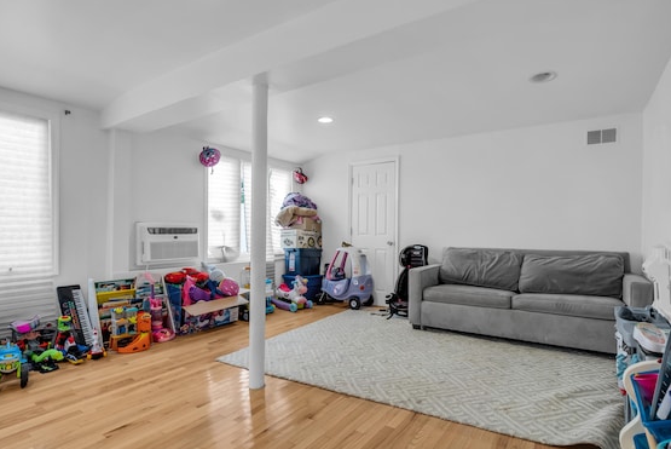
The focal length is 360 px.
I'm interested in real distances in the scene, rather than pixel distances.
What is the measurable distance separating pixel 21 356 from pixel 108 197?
1765 millimetres

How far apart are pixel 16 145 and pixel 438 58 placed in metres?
3.87

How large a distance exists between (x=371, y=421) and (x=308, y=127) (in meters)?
3.42

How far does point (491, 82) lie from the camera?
304 centimetres

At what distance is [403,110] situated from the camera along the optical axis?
385 centimetres

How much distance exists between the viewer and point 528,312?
134 inches

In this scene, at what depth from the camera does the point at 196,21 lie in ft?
7.78

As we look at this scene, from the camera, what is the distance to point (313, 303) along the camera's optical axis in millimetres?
5564

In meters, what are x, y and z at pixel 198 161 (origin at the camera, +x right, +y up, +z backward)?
(-1.81, 0.83, -4.88)

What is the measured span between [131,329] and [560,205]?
491 cm

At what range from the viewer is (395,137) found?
16.1 ft

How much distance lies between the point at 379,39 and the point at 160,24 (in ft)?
4.80

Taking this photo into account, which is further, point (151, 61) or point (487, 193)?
point (487, 193)

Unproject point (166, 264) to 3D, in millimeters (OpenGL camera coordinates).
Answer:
(-2031, -488, -4413)

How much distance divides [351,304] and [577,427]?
346 cm

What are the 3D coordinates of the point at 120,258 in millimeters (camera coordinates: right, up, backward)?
(-2348, -377, -4039)

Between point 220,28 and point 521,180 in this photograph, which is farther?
point 521,180

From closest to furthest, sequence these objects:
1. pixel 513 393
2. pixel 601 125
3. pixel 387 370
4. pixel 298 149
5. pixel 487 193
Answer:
1. pixel 513 393
2. pixel 387 370
3. pixel 601 125
4. pixel 487 193
5. pixel 298 149

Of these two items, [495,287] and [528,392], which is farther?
[495,287]

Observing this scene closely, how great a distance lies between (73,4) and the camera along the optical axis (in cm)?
221

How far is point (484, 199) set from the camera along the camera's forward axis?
181 inches

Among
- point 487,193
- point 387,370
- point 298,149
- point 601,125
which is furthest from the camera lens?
point 298,149

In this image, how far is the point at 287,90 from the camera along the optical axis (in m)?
2.75
